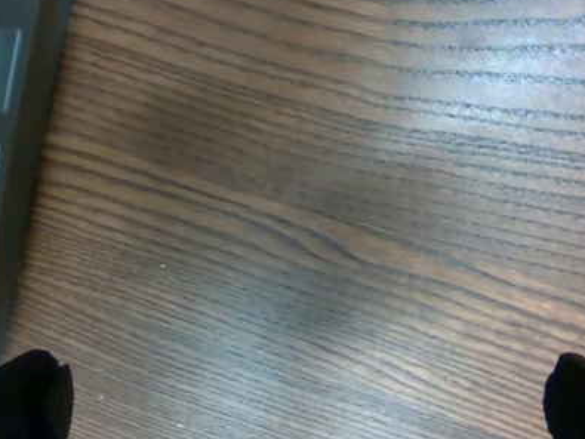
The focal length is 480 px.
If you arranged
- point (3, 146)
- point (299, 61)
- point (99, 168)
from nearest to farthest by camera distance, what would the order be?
point (3, 146) → point (299, 61) → point (99, 168)

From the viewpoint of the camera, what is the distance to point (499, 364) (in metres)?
0.202

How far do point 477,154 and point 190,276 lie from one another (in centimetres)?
12.7

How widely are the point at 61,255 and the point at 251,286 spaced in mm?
86

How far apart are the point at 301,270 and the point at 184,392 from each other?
0.275 feet

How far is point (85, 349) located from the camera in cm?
22.6

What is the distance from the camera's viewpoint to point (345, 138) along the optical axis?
184mm

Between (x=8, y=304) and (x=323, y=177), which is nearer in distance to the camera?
(x=323, y=177)

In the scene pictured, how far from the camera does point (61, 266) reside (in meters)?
0.215

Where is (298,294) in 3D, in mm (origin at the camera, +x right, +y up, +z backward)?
(2, -31, -204)

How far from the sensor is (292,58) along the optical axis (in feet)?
0.585

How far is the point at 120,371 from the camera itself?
0.227 metres

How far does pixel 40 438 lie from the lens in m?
0.088

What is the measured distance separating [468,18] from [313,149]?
72 millimetres

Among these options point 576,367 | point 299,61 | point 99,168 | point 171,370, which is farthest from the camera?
point 171,370

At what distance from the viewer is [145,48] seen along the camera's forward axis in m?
0.184

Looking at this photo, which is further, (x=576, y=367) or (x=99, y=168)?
(x=99, y=168)

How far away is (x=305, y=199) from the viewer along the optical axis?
193 mm

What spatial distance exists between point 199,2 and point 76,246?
116 mm

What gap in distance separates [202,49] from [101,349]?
0.143 meters

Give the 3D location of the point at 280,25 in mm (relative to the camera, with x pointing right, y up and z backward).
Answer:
(-4, 71, -176)

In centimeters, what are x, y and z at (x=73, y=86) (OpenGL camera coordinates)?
(-8.8, 5.3, -19.1)

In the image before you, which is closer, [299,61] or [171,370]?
[299,61]
